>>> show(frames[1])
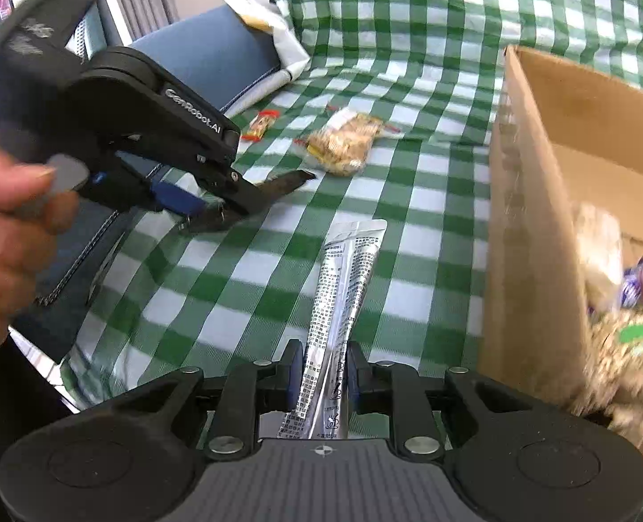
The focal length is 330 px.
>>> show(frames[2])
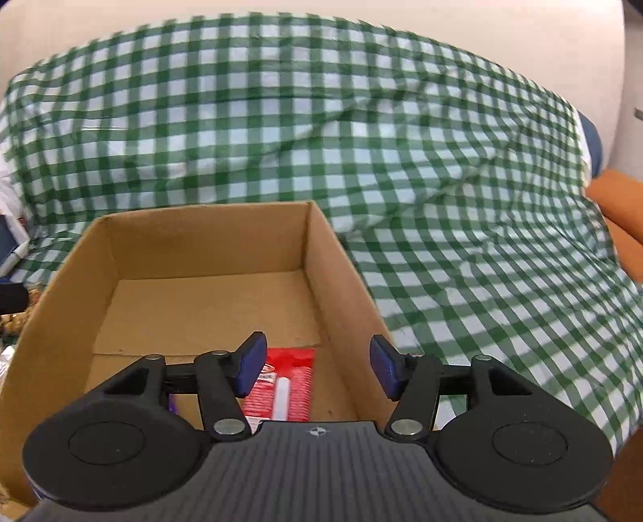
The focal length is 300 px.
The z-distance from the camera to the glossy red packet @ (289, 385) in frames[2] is 247mm.
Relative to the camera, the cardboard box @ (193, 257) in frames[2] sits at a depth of 360mm.
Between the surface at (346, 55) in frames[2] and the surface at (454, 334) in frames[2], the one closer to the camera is the surface at (454, 334) in frames[2].
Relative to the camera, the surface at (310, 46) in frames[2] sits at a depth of 484mm.
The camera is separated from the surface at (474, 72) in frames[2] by 566mm.
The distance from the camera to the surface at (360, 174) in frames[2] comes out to 557mm.
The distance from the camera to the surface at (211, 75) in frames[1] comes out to 377mm.
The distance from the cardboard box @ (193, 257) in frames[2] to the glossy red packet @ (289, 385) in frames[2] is 211mm.
